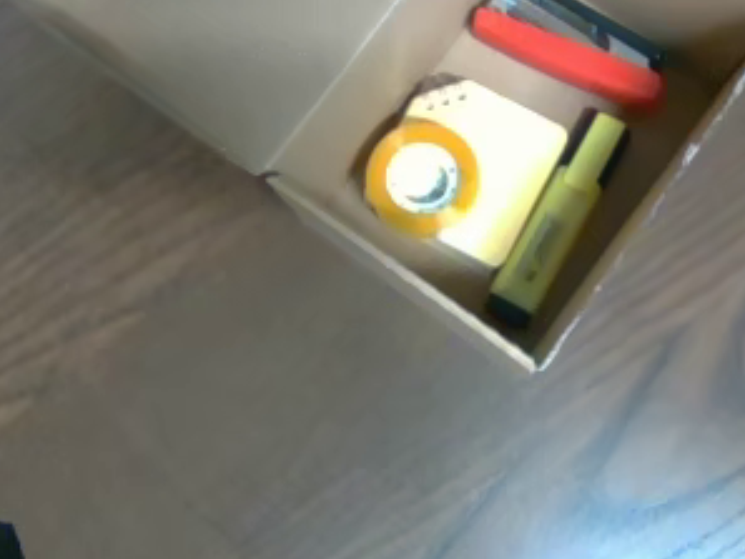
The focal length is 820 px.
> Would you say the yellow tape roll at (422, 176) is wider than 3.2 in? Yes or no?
no
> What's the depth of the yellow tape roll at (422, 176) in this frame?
15.8 in.
